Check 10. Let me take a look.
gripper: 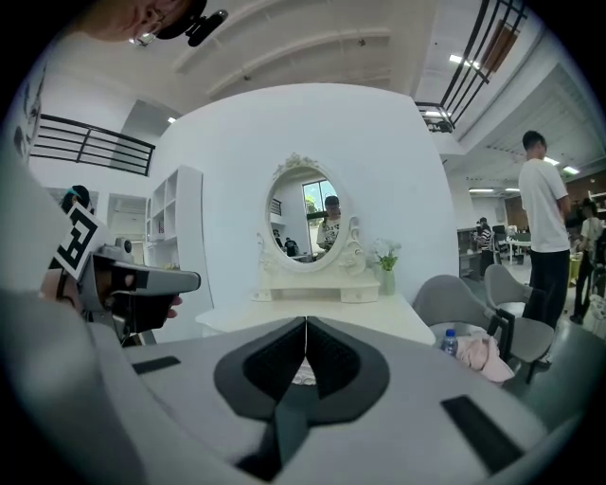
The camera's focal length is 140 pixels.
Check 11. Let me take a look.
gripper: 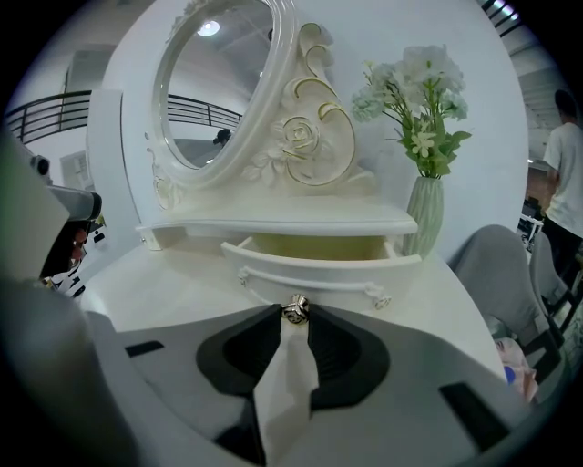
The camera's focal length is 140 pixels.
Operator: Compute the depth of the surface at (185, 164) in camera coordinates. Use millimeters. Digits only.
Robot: 320
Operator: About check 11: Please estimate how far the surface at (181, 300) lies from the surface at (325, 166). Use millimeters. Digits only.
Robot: 304
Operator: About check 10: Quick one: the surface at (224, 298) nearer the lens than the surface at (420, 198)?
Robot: no
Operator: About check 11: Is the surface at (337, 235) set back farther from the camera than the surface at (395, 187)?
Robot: no
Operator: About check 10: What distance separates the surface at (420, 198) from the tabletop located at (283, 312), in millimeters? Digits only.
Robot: 944
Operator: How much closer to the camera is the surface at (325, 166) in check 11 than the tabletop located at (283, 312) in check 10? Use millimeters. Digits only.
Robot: 432
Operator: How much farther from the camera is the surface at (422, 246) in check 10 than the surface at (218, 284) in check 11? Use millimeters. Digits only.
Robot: 466
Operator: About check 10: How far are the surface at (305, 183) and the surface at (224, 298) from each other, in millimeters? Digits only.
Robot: 1144
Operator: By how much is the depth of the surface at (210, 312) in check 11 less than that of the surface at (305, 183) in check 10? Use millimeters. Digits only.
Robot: 699
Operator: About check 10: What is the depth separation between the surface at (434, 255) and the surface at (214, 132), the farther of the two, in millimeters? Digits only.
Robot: 496
